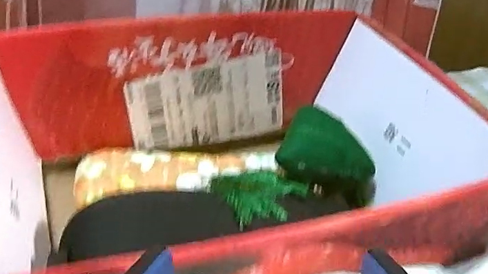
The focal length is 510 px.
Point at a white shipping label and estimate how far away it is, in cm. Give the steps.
Position in the image: (205, 101)
Endpoints: (128, 116), (281, 90)
Size in pixels = sqrt((281 - 128)**2 + (116 - 90)**2) = 155 px
Actual size ~ 12.6 cm
Distance = focal length * actual size / size in pixels = 510 * 12.6 / 155 = 41.5 cm
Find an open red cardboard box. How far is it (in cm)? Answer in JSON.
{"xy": [412, 215], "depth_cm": 21.7}
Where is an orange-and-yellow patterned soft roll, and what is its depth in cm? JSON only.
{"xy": [163, 174], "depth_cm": 36.5}
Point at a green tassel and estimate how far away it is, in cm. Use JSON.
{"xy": [253, 196], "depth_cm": 29.4}
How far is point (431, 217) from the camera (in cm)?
22.4
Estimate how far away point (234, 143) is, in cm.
43.1
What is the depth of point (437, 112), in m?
0.329
